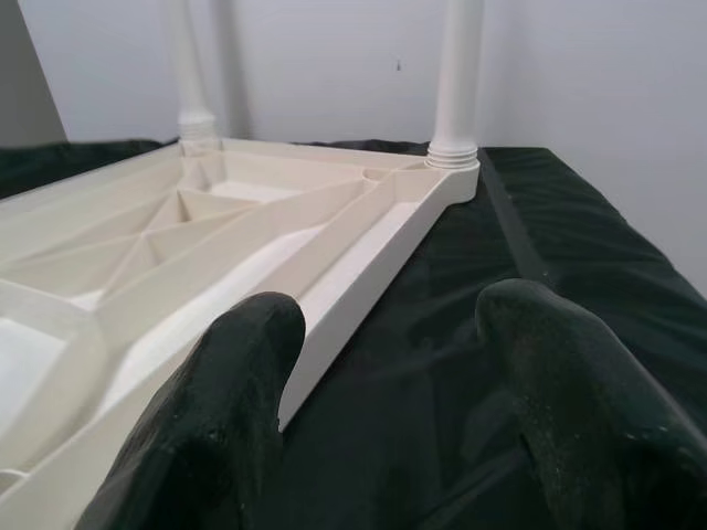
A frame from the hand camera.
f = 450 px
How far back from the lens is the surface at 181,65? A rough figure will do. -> 49 centimeters
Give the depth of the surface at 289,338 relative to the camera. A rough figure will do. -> 9 centimeters
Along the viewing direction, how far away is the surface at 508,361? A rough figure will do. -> 9 centimeters
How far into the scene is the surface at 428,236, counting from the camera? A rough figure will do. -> 35 centimeters
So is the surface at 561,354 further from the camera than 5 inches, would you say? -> nope
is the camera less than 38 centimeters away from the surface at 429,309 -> yep
